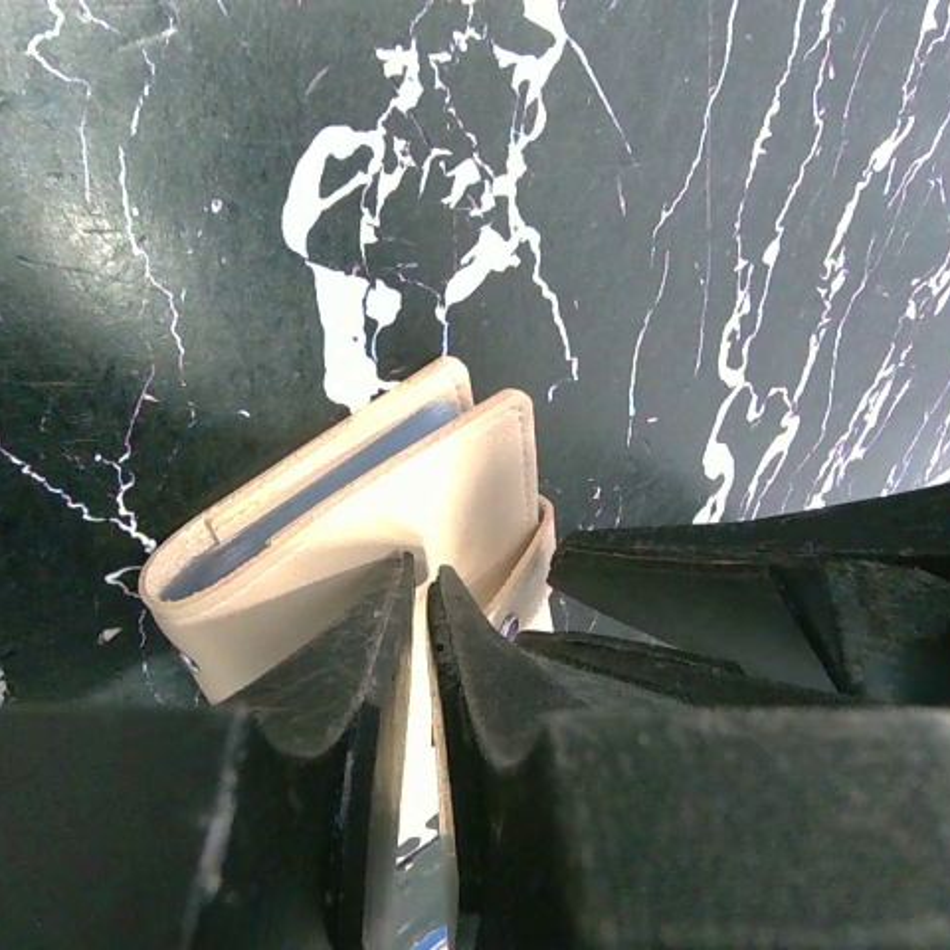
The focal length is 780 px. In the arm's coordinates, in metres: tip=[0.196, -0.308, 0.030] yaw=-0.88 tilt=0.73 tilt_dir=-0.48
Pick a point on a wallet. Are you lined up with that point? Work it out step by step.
Wallet: at (424, 474)
Where the gripper would land if it went straight down: (362, 534)
Error right in the image ≈ 0.002 m
Error up in the image ≈ 0.023 m
Image right, in the arm's axes = (cos(yaw), sin(yaw)) = (cos(-0.88), sin(-0.88)) = (0.637, -0.771)
Image up, in the arm's axes = (-sin(yaw), cos(yaw)) = (0.771, 0.637)
Move = error right × image right + error up × image up = 0.002 × (0.637, -0.771) + 0.023 × (0.771, 0.637) = (0.019, 0.013) m
Target = tip + move = (0.196, -0.308) + (0.019, 0.013) = (0.215, -0.295) m
Distance to move = √(0.019² + 0.013²) = 0.023 m
Lined up (within 0.02 m)? 0.023 ≥ 0.02, so no
